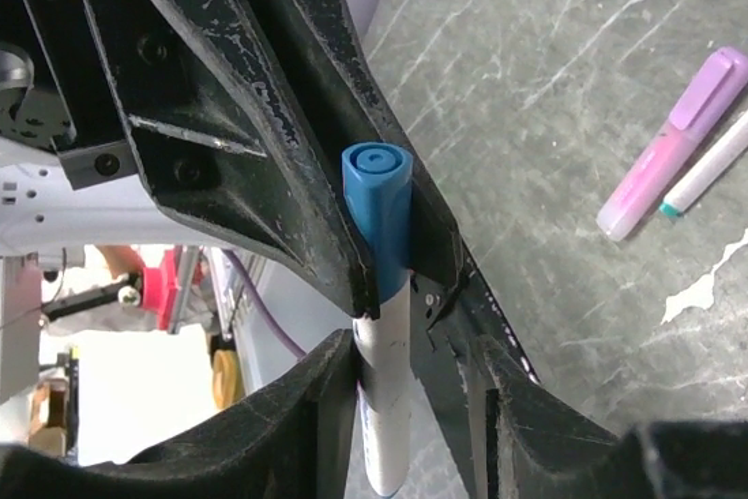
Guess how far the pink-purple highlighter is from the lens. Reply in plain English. Roughly 11.5 inches from the viewpoint.
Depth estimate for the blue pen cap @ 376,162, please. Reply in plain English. About 4.0 inches from the camera.
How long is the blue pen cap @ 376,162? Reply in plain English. It's 1.0 inches long.
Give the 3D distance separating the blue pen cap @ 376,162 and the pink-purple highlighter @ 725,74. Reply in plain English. Best guess: 10.2 inches.
